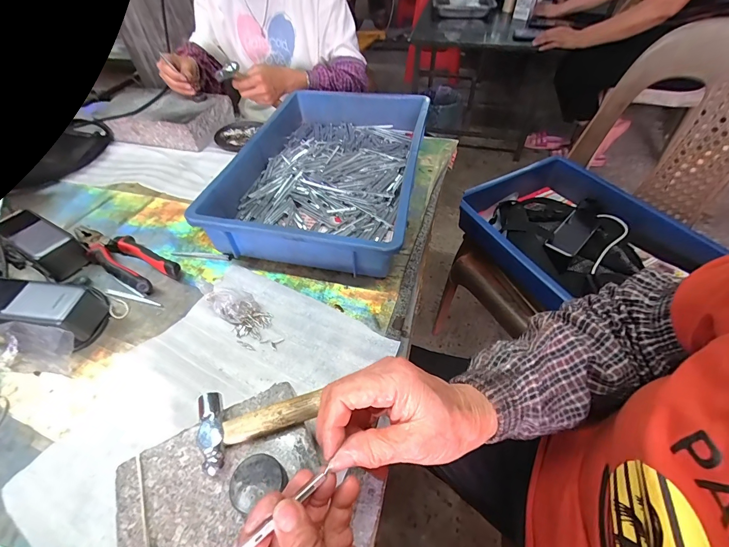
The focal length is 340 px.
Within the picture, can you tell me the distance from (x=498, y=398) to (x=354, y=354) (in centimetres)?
18.3

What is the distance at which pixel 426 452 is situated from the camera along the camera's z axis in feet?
0.700

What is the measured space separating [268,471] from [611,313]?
31.3 cm

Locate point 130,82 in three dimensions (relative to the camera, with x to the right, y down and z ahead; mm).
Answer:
(-1321, -1079, 1918)

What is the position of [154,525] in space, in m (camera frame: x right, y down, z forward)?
(-0.153, 0.184, 0.248)

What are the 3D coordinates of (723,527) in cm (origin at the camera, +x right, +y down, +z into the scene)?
(17.8, 12.6, 16.9)

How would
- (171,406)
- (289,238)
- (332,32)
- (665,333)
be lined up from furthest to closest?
1. (332,32)
2. (289,238)
3. (171,406)
4. (665,333)

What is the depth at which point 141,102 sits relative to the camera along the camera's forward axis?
2.431 ft

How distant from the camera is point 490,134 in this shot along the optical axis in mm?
1802

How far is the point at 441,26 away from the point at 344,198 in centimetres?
157.3

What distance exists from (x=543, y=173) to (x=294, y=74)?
616 millimetres

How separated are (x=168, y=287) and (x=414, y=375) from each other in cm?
39.8

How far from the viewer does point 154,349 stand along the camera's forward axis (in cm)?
38.7

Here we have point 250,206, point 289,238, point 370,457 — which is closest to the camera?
point 370,457

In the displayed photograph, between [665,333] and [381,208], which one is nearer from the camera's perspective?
[665,333]

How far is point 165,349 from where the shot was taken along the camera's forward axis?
1.276ft

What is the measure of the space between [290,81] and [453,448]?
86.8 centimetres

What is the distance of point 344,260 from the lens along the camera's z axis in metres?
0.451

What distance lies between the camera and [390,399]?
0.214 m

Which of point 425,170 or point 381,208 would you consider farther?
point 425,170

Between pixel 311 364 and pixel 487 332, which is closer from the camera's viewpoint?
pixel 311 364

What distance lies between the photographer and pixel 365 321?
42.8 cm

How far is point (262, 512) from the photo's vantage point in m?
0.196
